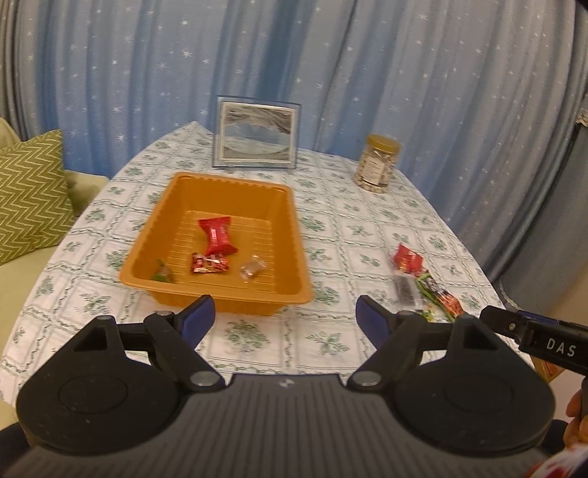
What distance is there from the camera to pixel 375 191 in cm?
70.9

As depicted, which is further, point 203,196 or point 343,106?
point 343,106

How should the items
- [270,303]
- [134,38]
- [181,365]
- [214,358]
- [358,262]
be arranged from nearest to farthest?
[181,365]
[214,358]
[270,303]
[358,262]
[134,38]

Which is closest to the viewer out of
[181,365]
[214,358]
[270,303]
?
[181,365]

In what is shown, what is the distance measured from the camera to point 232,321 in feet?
1.04

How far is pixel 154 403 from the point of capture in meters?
0.05

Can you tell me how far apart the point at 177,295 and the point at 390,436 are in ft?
0.93

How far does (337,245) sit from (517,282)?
1.23 meters

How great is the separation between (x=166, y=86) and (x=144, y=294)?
0.76 m

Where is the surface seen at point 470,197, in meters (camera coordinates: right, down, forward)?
(0.847, -0.191, 1.118)

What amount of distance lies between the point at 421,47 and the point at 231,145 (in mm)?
708

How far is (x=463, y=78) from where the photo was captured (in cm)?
77.7

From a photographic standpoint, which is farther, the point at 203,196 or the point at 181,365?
the point at 203,196

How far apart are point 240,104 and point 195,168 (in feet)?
0.60

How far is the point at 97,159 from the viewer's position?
904 mm

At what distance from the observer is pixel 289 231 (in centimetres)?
39.9

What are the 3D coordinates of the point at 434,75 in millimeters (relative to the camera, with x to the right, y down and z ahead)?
(522, -594, 784)

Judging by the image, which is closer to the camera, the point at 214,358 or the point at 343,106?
the point at 214,358

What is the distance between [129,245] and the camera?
1.208 ft

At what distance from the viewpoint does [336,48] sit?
2.257 ft

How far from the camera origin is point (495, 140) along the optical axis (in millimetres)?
917

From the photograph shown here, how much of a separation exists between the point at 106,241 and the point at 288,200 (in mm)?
306

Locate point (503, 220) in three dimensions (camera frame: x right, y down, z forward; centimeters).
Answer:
(107.1, -8.5, 111.0)
